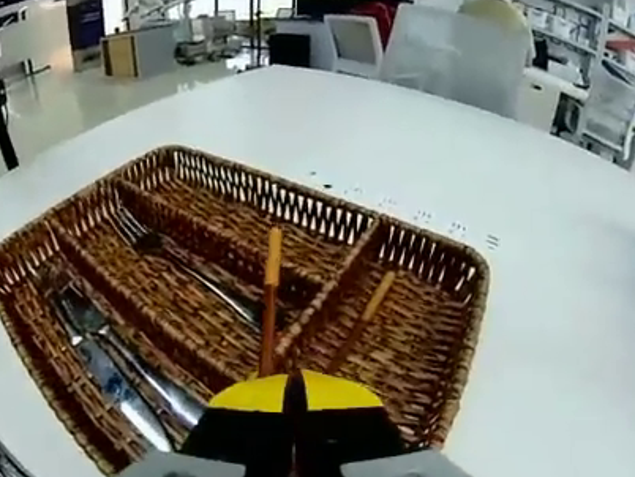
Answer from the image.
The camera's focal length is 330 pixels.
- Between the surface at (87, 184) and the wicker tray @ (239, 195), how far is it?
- Roughly 9.1 inches.
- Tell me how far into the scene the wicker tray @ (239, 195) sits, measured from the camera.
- Roughly 13.2 inches.
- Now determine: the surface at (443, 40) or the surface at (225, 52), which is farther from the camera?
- The surface at (225, 52).
